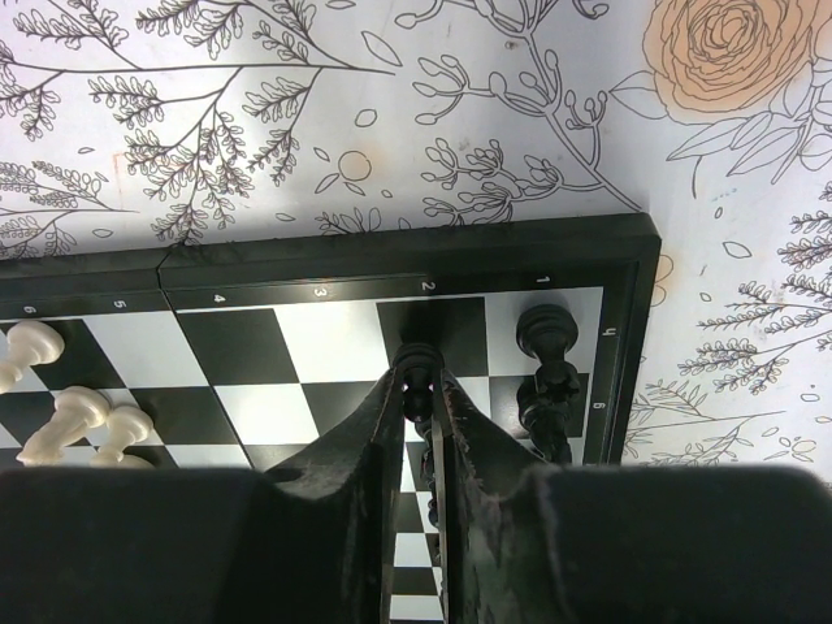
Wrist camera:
Operator: Teleop check — nudging the hand 4.1 cm forward, would it still be short of the board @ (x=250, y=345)? (yes/no)
Robot: no
Operator: Looking at this frame, should the TCP go left to align with the board? (yes/no)
Robot: yes
